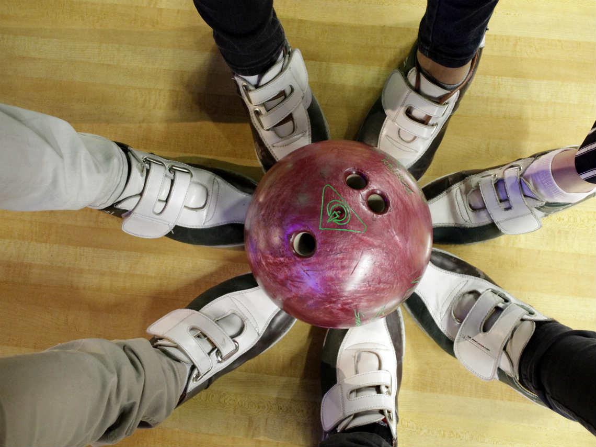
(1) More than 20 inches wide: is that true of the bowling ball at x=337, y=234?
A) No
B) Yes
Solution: A)
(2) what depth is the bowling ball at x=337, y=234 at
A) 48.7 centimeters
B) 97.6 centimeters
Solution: A)
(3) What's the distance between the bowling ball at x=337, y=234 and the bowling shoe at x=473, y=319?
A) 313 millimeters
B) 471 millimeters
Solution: A)
